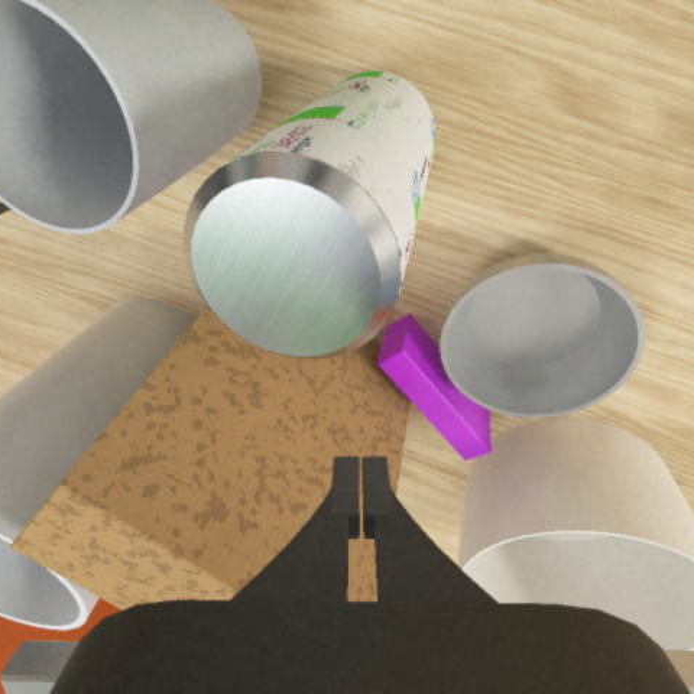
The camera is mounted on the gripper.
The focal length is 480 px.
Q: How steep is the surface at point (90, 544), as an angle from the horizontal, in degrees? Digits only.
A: 0
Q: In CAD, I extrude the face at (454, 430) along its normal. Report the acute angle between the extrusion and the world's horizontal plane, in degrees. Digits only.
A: 90
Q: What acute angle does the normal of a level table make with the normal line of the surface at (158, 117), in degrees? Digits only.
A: 90
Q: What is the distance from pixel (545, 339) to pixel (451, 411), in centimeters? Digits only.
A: 6.2
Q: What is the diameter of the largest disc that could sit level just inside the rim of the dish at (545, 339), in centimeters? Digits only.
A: 8.3
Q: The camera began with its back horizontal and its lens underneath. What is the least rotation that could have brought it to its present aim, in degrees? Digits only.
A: 38
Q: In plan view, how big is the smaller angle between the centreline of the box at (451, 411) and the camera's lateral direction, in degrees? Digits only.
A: 50
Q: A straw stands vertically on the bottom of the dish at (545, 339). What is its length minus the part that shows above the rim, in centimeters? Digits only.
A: 2.8
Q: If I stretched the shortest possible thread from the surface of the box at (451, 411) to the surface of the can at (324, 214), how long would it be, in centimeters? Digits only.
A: 6.6
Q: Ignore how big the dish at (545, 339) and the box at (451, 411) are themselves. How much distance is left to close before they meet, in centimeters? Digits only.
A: 0.7
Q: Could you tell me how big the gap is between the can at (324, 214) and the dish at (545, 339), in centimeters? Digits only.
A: 4.7
